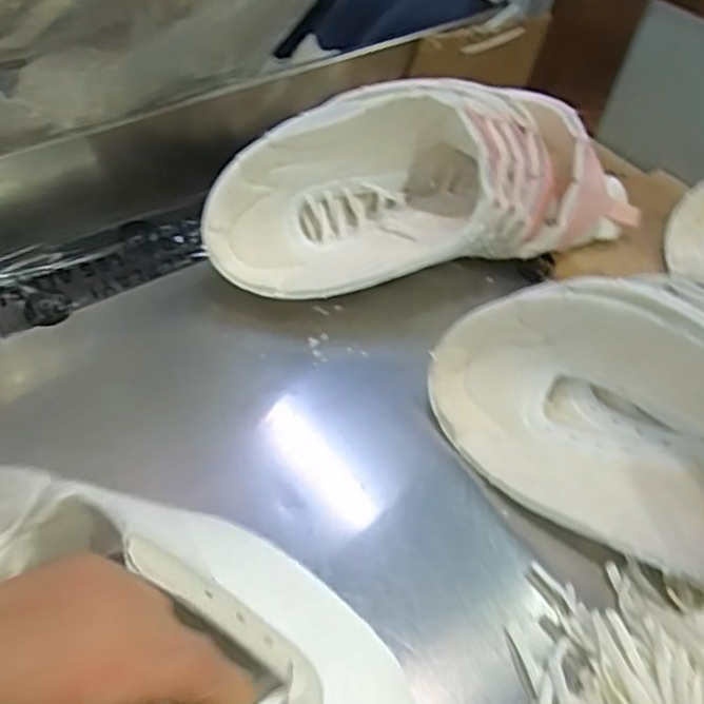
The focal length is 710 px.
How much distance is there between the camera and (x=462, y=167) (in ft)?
2.141

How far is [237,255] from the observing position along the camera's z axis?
560 mm

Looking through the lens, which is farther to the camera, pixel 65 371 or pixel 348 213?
pixel 348 213

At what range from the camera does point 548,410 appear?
0.495 metres

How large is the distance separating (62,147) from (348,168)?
8.67 inches

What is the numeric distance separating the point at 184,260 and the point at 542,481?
33.7 cm

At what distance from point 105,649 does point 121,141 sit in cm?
40.3

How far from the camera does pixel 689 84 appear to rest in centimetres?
71.2

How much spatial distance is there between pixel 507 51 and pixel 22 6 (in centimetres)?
49.0

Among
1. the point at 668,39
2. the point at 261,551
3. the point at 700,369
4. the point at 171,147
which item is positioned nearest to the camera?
the point at 261,551

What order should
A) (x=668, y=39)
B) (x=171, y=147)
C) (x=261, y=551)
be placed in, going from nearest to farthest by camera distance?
(x=261, y=551) < (x=171, y=147) < (x=668, y=39)

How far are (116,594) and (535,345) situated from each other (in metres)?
0.326

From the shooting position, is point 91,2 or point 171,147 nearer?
point 91,2

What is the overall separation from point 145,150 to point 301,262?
0.157 m

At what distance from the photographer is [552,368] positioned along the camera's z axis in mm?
498

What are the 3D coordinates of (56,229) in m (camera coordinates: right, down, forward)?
(-0.234, -0.097, 0.562)

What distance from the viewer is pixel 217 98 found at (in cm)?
58.1

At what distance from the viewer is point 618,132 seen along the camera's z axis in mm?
793

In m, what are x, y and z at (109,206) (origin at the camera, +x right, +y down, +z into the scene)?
(-0.202, -0.121, 0.590)

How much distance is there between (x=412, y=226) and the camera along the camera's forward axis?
23.62 inches

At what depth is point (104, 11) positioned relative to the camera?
479 millimetres

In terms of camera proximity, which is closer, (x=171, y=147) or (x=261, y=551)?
(x=261, y=551)

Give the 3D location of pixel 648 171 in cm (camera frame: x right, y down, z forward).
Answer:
(31.2, -19.0, 74.7)
